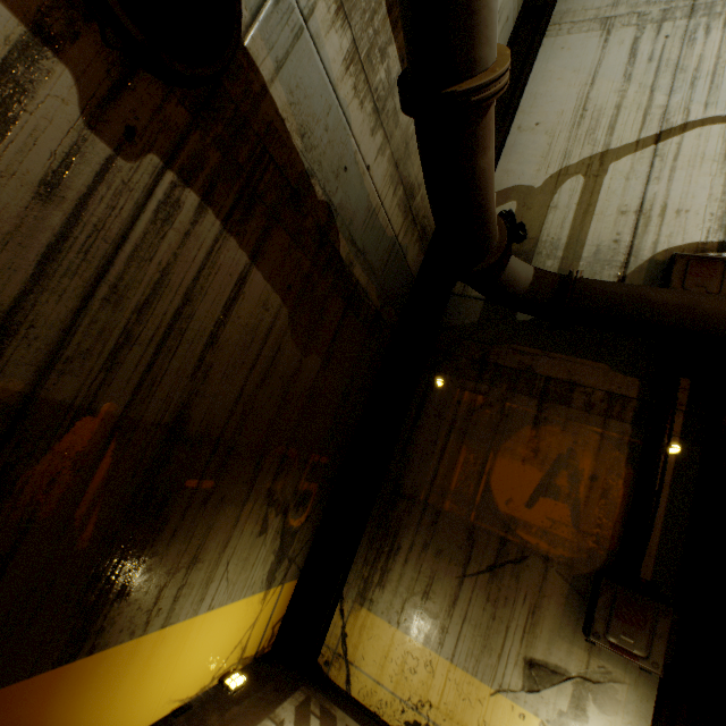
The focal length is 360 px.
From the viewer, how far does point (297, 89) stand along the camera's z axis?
2.43 m

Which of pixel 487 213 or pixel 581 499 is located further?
pixel 581 499

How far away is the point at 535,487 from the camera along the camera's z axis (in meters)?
3.92

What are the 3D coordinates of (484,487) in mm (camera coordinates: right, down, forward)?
(1375, 1401, 4094)

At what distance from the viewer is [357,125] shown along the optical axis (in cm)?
309

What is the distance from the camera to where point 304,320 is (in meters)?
3.12

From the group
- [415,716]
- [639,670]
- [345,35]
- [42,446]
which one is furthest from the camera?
[415,716]

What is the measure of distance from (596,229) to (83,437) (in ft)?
18.4

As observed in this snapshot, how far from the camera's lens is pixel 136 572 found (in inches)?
89.7

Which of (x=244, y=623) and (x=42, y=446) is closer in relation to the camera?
(x=42, y=446)

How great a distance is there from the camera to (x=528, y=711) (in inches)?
132

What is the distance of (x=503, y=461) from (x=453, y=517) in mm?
855

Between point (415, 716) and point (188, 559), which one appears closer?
point (188, 559)

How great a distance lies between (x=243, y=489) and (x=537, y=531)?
3.00m

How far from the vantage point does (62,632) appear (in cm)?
196

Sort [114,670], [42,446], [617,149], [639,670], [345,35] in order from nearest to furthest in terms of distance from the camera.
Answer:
1. [42,446]
2. [114,670]
3. [345,35]
4. [639,670]
5. [617,149]

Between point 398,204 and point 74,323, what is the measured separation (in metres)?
3.39

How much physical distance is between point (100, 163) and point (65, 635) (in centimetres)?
244

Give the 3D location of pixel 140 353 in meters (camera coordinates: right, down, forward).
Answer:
(-1.20, -0.05, 1.95)

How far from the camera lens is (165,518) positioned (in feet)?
7.76

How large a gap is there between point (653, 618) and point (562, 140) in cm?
584

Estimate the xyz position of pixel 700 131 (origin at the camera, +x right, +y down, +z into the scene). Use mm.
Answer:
(4267, -2933, 4590)

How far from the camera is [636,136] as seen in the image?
192 inches
